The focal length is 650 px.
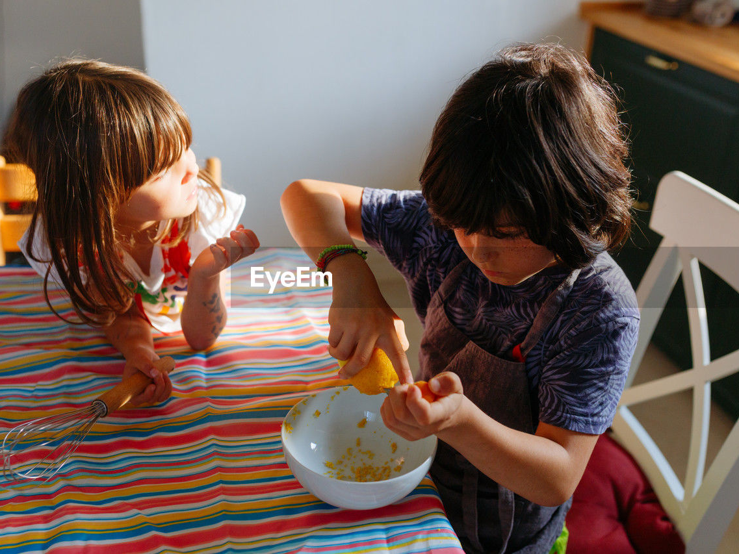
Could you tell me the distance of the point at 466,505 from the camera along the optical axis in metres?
0.87

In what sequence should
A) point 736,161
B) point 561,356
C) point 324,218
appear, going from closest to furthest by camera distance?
point 561,356 < point 324,218 < point 736,161

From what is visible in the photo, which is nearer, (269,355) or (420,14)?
(269,355)

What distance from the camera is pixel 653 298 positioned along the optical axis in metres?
1.09

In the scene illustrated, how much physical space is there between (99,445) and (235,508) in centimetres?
21

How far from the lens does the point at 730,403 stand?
179cm

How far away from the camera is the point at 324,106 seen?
82.1 inches

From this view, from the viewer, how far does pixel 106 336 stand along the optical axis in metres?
0.96

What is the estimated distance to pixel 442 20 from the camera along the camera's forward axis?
2.05m

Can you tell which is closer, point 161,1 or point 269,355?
point 269,355

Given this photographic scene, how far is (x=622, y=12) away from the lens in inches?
86.3

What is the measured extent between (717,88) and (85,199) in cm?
158

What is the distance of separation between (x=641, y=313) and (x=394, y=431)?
0.66 m

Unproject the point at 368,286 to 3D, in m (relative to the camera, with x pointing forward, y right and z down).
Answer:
(0.81, 0.00, 0.01)

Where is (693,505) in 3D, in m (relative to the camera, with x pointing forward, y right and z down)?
(0.91, 0.45, 0.32)

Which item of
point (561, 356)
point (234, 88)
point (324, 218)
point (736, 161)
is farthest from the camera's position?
point (234, 88)

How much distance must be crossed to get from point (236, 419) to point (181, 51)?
1420 mm

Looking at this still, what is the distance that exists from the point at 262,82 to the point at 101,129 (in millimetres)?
1212

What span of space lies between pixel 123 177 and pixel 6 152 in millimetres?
585

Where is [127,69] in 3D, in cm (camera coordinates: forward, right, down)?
(96, -36, -31)

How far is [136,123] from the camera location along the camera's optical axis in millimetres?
875

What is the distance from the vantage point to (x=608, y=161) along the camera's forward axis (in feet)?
2.23
